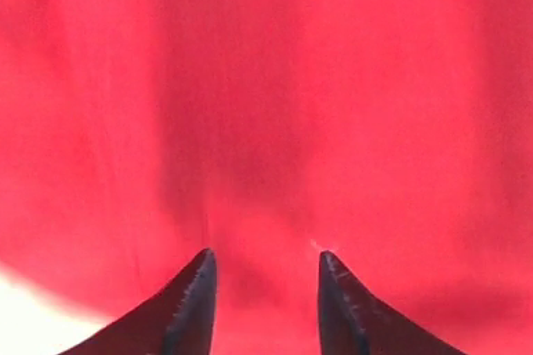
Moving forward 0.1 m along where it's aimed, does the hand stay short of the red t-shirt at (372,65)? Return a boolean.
False
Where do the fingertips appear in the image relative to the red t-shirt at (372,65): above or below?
Below.
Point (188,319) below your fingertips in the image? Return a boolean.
True.
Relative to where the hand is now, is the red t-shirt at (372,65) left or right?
Right.
